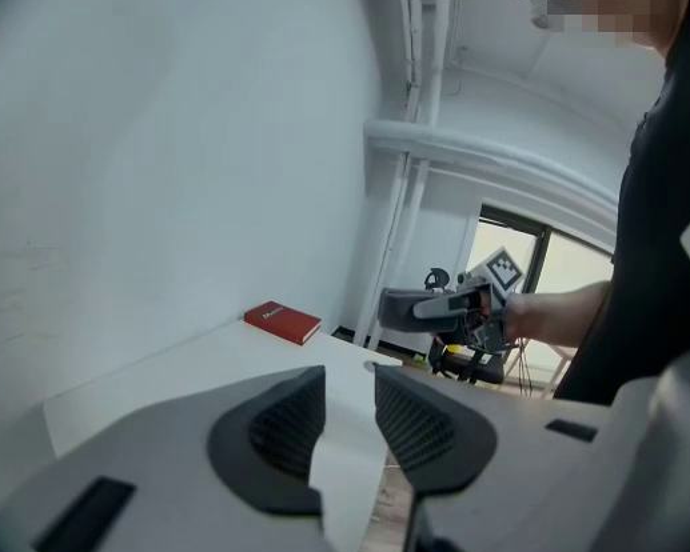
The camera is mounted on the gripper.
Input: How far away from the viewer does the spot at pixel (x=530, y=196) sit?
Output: 58.9 in
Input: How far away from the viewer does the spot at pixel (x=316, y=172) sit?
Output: 37.9 in
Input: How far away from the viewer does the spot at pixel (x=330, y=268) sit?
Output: 60.0 in
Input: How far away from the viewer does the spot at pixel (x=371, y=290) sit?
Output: 74.2 in
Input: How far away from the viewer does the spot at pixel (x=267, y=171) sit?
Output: 25.6 in
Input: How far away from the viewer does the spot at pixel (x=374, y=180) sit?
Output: 74.9 in
